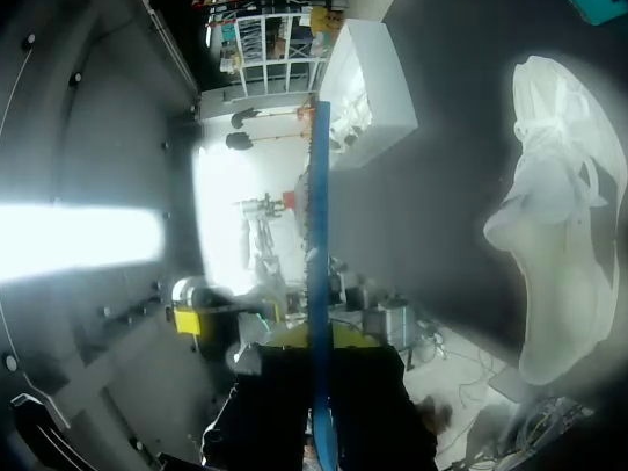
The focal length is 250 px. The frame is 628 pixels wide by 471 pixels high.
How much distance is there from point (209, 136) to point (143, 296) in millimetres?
3419

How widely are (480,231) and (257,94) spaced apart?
5.351 m

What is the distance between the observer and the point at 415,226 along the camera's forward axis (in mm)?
494

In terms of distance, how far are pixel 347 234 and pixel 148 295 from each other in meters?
3.553

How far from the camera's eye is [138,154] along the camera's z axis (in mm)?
3077

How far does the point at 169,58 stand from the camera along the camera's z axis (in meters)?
2.872

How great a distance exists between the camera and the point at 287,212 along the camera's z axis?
14.762 ft

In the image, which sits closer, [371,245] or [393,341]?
[371,245]

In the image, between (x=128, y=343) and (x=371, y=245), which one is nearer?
(x=371, y=245)

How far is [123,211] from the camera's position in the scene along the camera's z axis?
2577mm

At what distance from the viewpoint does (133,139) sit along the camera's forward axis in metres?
2.868

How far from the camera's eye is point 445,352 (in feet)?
4.934

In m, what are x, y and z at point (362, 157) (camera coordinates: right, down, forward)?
(0.129, -0.211, 0.630)

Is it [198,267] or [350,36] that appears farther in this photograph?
[198,267]

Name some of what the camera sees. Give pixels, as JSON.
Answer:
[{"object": "similar white glare", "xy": [65, 240]}]

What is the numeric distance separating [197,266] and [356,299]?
348.3 cm

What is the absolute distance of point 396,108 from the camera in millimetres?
398

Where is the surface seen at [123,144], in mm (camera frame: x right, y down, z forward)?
(-2817, -1314, 2602)
